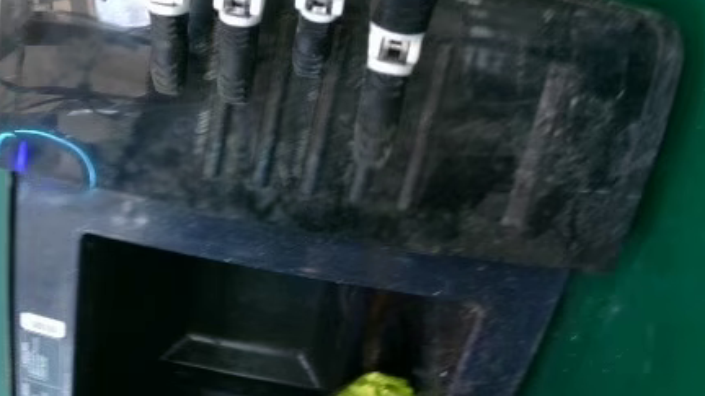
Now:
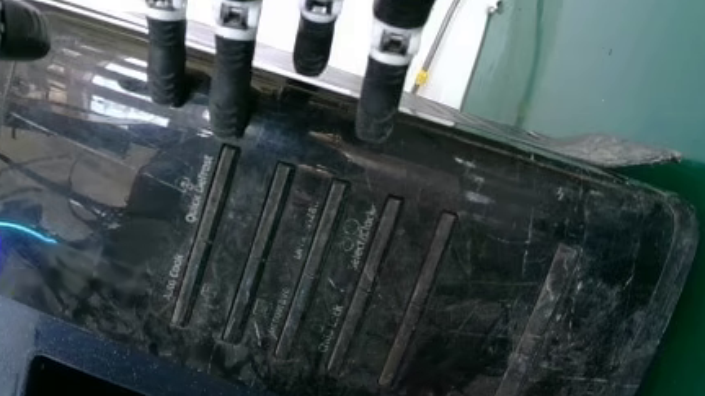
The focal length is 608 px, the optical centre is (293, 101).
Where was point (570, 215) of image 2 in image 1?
[558, 36]
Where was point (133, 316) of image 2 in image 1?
[168, 175]
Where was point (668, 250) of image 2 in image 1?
[655, 64]
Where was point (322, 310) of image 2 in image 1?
[339, 145]
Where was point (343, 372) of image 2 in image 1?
[365, 201]
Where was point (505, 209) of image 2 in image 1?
[496, 33]
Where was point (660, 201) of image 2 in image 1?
[642, 19]
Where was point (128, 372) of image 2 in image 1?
[169, 234]
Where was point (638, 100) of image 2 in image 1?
out of view
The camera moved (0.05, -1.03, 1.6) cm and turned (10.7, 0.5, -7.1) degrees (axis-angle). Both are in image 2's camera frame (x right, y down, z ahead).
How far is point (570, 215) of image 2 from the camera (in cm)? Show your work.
In image 1: (558, 36)
Lens distortion: too large to triangulate
Depth by eye ≈ 17.6 cm
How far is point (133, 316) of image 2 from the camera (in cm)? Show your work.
In image 1: (168, 175)
Lens distortion: too large to triangulate
Depth by eye ≈ 18.1 cm
